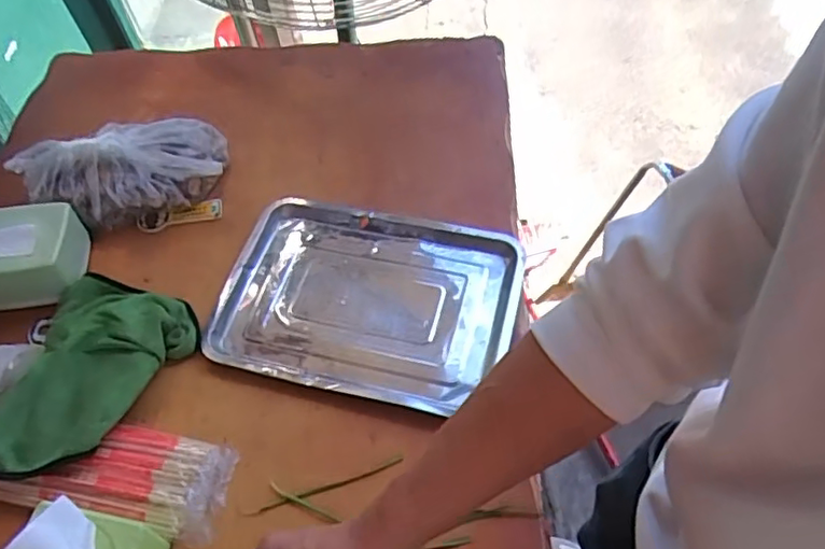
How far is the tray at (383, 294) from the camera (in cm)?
78.7
